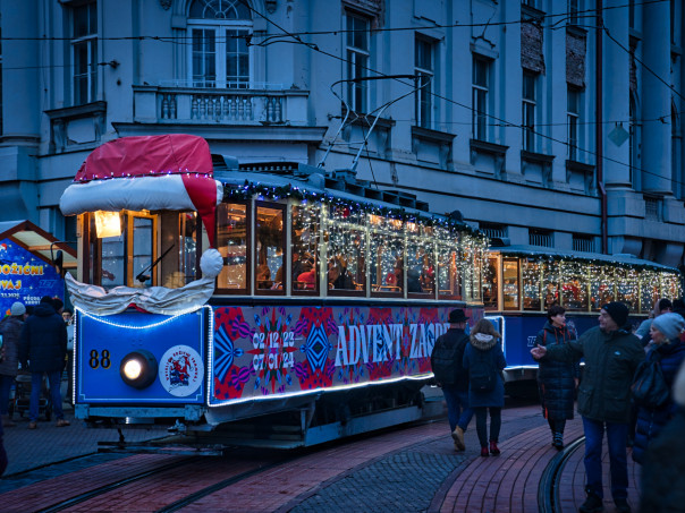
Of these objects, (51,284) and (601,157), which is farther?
(601,157)

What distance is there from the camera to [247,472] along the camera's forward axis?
1012 cm

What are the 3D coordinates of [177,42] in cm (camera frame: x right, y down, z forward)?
(-315, -409, 1955)

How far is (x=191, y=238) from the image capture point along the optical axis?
10071 millimetres

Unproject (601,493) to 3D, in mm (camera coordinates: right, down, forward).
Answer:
(2003, 1833, 7872)

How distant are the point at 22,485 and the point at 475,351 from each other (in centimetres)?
471

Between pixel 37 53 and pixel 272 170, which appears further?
pixel 37 53

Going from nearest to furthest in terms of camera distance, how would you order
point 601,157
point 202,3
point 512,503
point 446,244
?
point 512,503, point 446,244, point 202,3, point 601,157

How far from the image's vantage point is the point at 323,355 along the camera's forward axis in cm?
1147

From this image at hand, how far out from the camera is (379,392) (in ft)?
44.5

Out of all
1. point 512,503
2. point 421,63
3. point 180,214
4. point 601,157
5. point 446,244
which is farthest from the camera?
point 601,157

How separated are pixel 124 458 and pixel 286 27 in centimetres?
1084

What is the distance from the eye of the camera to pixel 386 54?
22363 millimetres

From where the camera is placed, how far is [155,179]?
32.7ft

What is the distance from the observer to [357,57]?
71.6 ft

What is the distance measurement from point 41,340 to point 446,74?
13.5 m

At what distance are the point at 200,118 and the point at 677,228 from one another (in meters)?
19.5

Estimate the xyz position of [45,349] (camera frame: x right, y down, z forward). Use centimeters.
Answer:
(-404, 127, 1399)

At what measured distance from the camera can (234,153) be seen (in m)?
19.2

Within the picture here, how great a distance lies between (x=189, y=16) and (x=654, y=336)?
1472 centimetres

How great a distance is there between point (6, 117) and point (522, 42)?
1361cm

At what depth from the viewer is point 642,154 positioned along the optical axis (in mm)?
33756

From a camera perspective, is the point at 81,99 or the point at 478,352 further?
the point at 81,99
